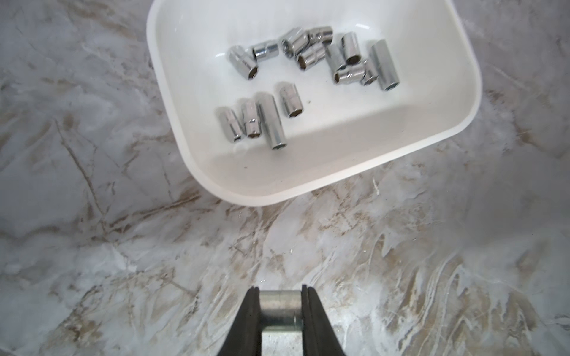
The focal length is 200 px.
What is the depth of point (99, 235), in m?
0.170
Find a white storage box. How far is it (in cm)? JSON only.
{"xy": [462, 92], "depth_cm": 16.5}
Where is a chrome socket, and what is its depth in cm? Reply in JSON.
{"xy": [278, 308], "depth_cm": 8.1}
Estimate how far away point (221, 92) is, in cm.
19.5
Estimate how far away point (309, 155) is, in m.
0.201
